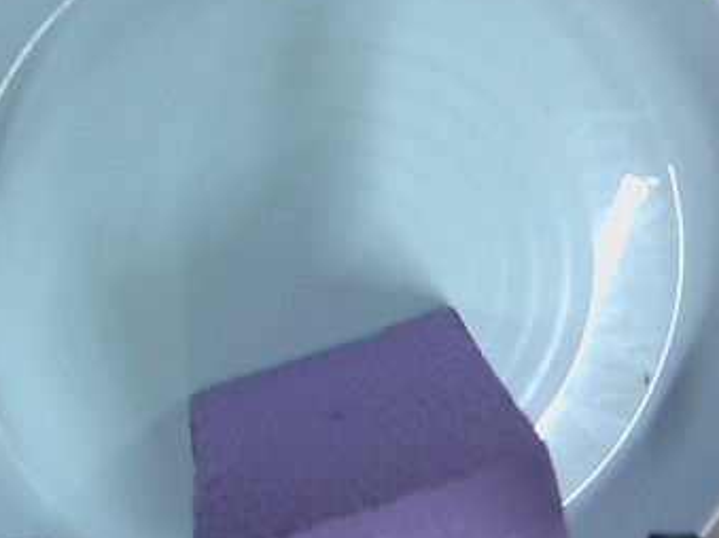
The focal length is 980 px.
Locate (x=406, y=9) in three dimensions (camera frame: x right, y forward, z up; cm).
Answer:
(1.0, 21.0, 5.6)

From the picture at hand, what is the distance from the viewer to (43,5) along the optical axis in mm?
197

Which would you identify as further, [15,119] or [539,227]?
[539,227]

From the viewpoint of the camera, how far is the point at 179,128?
8.33 inches

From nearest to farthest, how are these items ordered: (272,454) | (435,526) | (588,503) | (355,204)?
1. (435,526)
2. (272,454)
3. (355,204)
4. (588,503)

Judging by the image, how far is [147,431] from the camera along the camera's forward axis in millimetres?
231

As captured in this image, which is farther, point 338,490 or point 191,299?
point 191,299

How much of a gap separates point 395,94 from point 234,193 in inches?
1.66

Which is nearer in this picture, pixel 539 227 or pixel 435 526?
pixel 435 526

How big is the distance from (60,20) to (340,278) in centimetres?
8.4

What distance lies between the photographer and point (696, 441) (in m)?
0.242

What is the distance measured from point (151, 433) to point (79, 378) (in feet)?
0.071

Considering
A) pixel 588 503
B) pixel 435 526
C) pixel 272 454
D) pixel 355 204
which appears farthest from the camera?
pixel 588 503

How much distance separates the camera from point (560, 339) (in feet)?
0.776

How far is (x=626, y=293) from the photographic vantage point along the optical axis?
236 mm

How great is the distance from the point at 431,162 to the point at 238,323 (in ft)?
0.189

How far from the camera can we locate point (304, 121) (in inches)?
8.47

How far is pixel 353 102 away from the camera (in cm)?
21.5

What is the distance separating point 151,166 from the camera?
213mm

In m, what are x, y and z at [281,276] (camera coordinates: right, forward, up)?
(-0.018, 0.224, -0.002)

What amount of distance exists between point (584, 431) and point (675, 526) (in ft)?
0.102

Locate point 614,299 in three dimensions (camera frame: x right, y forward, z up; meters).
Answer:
(0.059, 0.236, -0.007)

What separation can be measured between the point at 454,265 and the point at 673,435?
6.7cm
